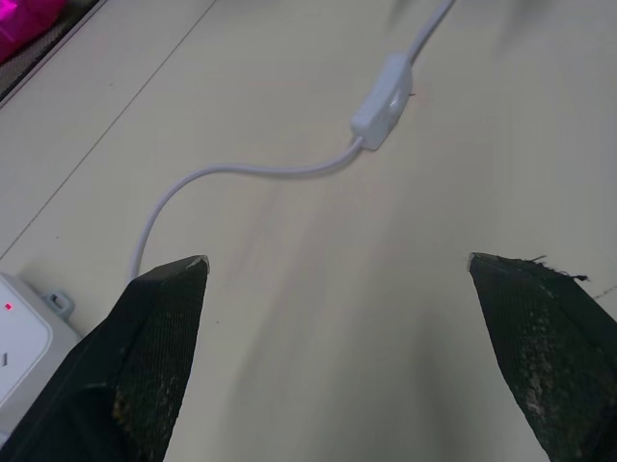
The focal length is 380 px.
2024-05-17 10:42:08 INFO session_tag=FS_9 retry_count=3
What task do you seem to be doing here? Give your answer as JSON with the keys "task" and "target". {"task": "reaching toward a cord, perhaps to grasp it or work its switch", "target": "cord with inline switch"}
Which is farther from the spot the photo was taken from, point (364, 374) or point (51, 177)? point (51, 177)
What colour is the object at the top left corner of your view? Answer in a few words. Bright pink
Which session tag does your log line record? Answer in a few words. FS_9
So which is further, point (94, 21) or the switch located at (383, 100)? point (94, 21)
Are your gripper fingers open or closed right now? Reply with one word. Open
